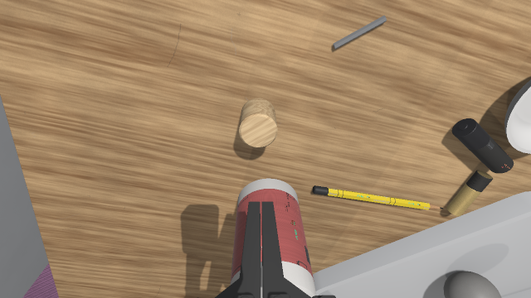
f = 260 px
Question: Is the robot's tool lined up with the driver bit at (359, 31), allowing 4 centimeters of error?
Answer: No

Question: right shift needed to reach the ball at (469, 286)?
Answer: Yes

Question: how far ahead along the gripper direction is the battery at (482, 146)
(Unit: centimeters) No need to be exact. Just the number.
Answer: 9

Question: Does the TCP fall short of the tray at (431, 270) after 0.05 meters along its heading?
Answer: Yes

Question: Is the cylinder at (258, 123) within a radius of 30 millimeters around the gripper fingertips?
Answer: No

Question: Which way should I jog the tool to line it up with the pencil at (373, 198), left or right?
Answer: right

